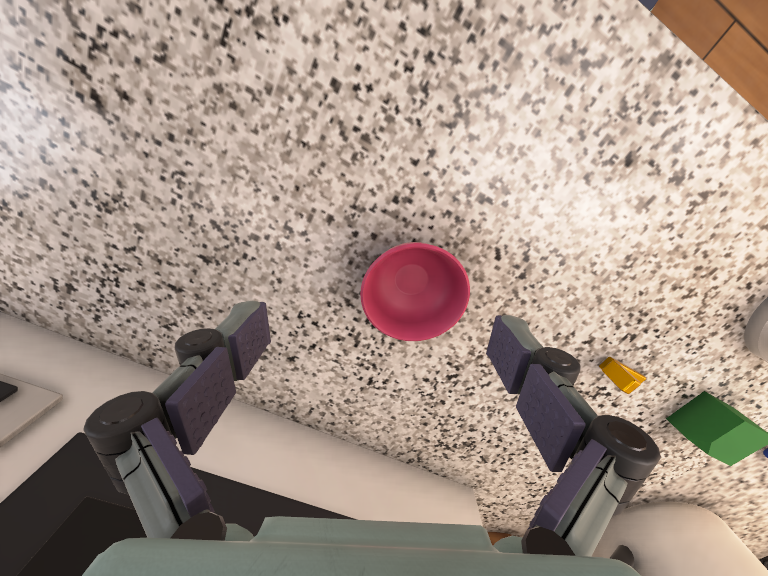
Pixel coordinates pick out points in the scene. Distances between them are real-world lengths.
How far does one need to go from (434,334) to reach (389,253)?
0.08 m

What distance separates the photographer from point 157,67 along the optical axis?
19.7cm

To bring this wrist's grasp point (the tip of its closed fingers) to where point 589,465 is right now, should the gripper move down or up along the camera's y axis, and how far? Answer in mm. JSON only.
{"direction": "down", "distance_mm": 24}

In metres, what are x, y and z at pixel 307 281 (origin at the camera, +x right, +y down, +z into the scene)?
(-0.071, -0.006, 0.265)

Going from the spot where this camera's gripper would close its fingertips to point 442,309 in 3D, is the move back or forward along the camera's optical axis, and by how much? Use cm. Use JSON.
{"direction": "forward", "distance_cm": 11.2}

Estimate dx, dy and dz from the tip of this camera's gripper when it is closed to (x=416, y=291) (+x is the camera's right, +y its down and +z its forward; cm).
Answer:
(3.1, -1.6, 12.2)

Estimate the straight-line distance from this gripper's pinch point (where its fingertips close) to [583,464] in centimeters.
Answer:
8.9

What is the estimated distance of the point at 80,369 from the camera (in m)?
0.28

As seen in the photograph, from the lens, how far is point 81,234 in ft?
0.81

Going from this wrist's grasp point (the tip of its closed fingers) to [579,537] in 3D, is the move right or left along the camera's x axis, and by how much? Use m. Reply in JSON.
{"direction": "right", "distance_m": 0.043}

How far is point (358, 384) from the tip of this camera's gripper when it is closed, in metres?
0.20

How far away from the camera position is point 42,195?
0.23m

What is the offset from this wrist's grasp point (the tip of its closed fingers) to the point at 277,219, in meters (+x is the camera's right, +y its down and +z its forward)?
(-0.088, -0.077, 0.102)

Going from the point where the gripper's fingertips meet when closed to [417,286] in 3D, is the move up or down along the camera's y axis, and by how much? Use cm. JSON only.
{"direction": "up", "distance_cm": 2.0}

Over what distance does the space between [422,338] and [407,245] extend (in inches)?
3.24

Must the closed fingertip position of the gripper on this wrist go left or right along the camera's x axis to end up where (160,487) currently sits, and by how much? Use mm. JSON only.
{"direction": "left", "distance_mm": 45}

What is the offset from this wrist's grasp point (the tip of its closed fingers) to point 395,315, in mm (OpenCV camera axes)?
(12, 6, 119)

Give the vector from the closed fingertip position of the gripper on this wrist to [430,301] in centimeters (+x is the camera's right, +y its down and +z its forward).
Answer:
(4.4, -0.7, 12.0)

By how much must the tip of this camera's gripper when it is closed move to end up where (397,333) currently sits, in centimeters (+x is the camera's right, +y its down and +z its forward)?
(1.3, 2.0, 10.4)

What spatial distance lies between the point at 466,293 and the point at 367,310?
0.08m
